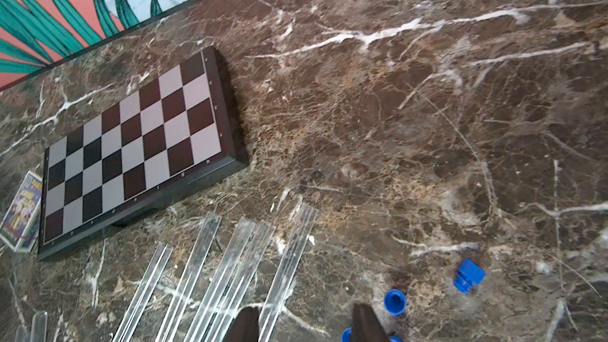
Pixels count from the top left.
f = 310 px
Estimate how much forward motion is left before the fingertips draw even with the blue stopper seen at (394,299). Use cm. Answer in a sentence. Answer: Along the tool axis, the blue stopper seen at (394,299) sits beyond the tool tip by 9.6 centimeters.
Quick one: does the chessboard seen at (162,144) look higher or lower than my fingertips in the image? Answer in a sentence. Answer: In the image, the chessboard seen at (162,144) appears higher than the fingertips.
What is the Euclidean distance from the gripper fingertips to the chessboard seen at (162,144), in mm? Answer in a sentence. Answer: The Euclidean distance from the gripper fingertips to the chessboard seen at (162,144) is 294 millimeters.
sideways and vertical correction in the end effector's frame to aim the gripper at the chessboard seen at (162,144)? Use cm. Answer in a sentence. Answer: To center the chessboard seen at (162,144) on the tool axis, the gripper moves 15.5 centimeters left and 6.3 centimeters down.
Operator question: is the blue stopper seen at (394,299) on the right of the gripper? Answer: yes
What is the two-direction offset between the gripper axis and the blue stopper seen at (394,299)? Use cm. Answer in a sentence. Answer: The in-plane displacement from the gripper axis to the blue stopper seen at (394,299) amounts to 6.9 centimeters right and 11.1 centimeters down.
